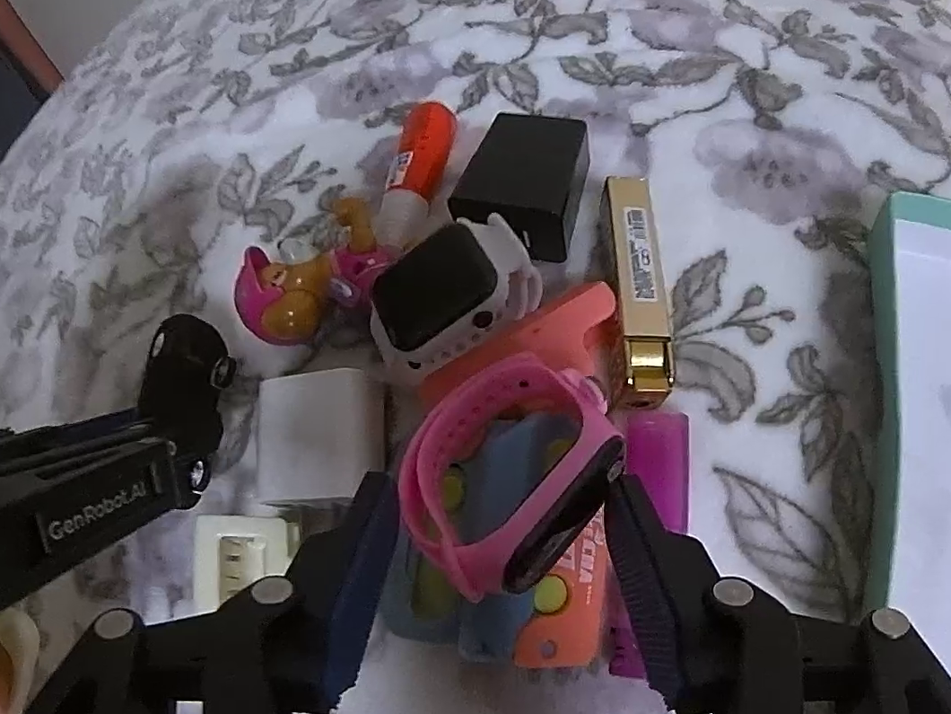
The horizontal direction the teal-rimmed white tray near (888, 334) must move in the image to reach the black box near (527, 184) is left.
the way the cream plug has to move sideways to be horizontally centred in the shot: right.
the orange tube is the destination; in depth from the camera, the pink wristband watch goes farther
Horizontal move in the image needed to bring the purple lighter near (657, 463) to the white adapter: left.
